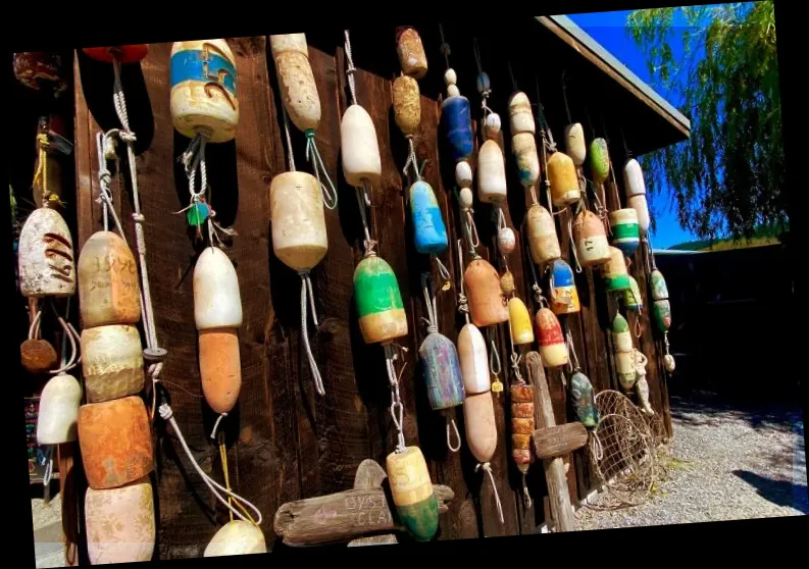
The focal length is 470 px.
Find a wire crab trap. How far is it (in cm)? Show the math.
Position in the image: (622, 454)
Opposite edges: (617, 392), (625, 507)
Size in pixels = √((625 - 617)² + (507 - 392)²) = 115 px
Physical size ≈ 65.3 cm
Distance from the camera = focal length × physical size / size in pixels = 470 × 65.3 / 115 = 266.9 cm
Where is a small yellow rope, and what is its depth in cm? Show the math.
Position in the image: (229, 480)
Opposite edges: (219, 431), (256, 526)
Size in pixels = √((256 - 219)² + (526 - 431)²) = 102 px
Physical size ≈ 28.2 cm
Distance from the camera = focal length × physical size / size in pixels = 470 × 28.2 / 102 = 129.9 cm
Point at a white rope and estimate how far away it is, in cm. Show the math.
Position in the image: (305, 328)
Opposite edges: (303, 270), (318, 394)
Size in pixels = √((318 - 303)² + (394 - 270)²) = 125 px
Physical size ≈ 37.4 cm
Distance from the camera = focal length × physical size / size in pixels = 470 × 37.4 / 125 = 140.6 cm
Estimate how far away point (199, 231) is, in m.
1.32
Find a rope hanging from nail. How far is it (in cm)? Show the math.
Position in the image: (207, 478)
Opposite edges: (159, 408), (256, 526)
Size in pixels = √((256 - 159)² + (526 - 408)²) = 153 px
Physical size ≈ 40.0 cm
Distance from the camera = focal length × physical size / size in pixels = 470 × 40.0 / 153 = 122.9 cm
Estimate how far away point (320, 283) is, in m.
1.54
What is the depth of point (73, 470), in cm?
122.1
